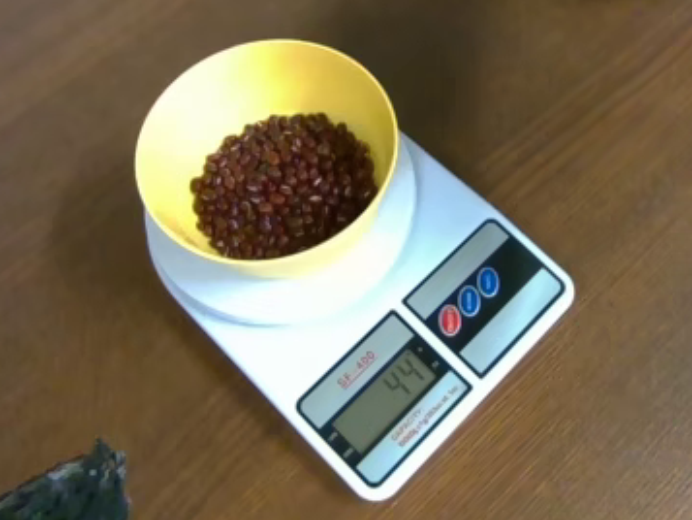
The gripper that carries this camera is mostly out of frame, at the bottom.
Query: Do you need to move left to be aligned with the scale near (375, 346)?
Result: Yes.
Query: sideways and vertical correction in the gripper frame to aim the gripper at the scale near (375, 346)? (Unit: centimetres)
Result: The in-plane displacement from the gripper axis to the scale near (375, 346) amounts to 2 centimetres left and 10 centimetres down.
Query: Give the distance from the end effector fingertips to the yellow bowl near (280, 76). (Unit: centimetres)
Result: About 27 centimetres straight-line.
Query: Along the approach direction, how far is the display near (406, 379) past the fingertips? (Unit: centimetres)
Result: 18 centimetres.
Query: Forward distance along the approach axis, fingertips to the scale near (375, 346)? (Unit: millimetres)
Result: That'd be 194 millimetres.
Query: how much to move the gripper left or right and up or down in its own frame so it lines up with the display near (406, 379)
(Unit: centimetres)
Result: Move the gripper 1 centimetre left and 11 centimetres down.
